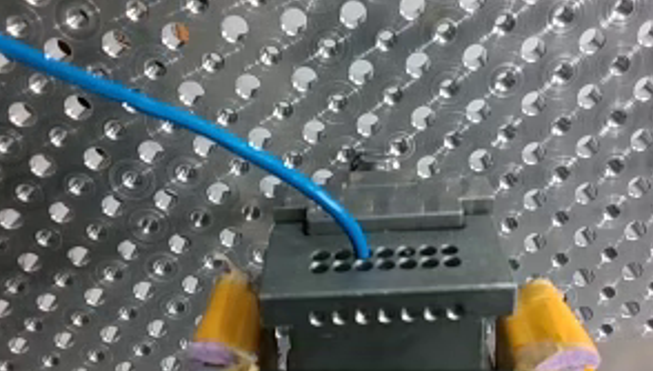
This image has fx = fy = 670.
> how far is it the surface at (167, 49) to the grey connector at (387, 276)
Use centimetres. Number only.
14.7
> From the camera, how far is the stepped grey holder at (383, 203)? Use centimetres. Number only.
12.9
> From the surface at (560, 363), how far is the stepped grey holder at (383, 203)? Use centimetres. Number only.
4.4
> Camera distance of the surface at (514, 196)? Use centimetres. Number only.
25.6
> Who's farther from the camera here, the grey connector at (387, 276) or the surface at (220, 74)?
surface at (220, 74)
